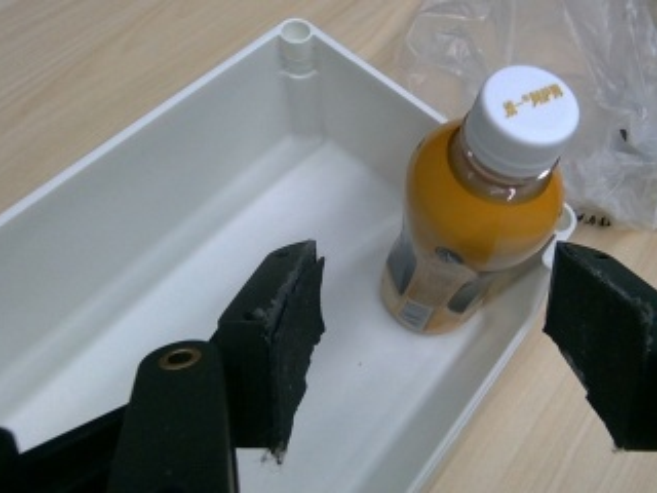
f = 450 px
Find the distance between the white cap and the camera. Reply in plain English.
The camera is 12.3 cm from the white cap.
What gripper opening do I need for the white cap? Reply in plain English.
It measures about 2.8 cm.
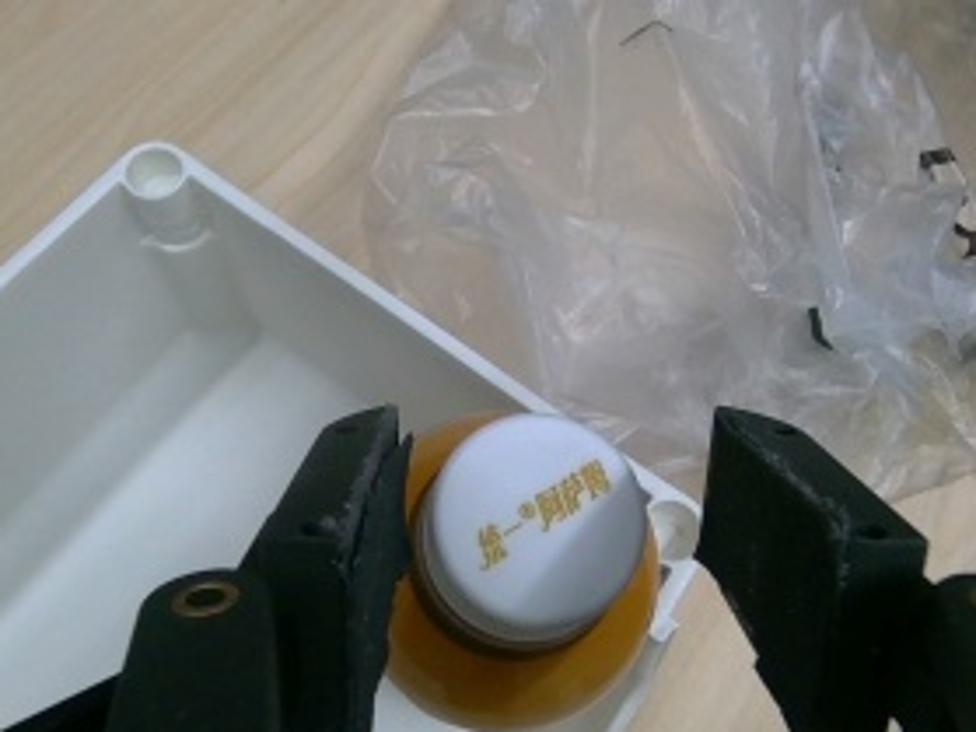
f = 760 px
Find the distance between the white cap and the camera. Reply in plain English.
The camera is 9.1 cm from the white cap.
